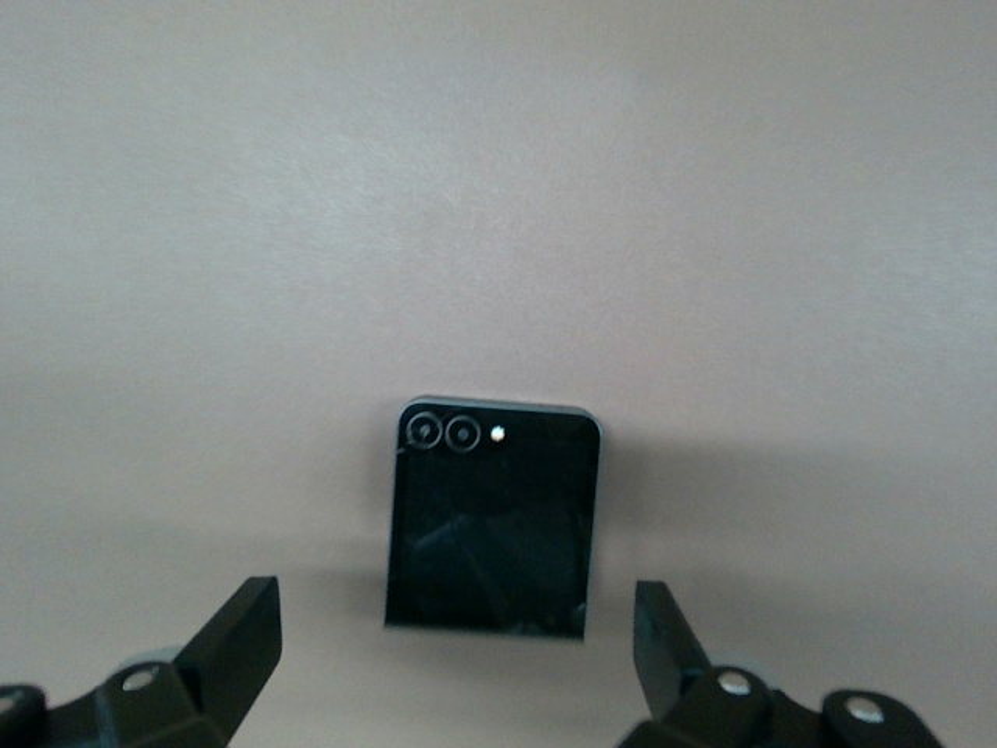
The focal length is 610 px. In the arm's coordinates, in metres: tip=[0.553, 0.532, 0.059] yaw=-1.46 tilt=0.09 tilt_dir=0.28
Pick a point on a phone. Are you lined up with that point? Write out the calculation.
Phone: pixel (493, 513)
Going straight down, the gripper lands at: (473, 536)
Error right in the image ≈ 0.007 m
Error up in the image ≈ 0.008 m
Image right, in the arm's axes = (cos(yaw), sin(yaw)) = (cos(-1.46), sin(-1.46)) = (0.111, -0.994)
Image up, in the arm's axes = (-sin(yaw), cos(yaw)) = (0.994, 0.111)
Move = error right × image right + error up × image up = 0.007 × (0.111, -0.994) + 0.008 × (0.994, 0.111) = (0.009, -0.006) m
New position = tip + move = (0.553, 0.532) + (0.009, -0.006) = (0.562, 0.526) m
Length of the move = √(0.009² + (-0.006)²) = 0.011 m
Lined up (within 0.02 m)? 0.011 < 0.02, so yes
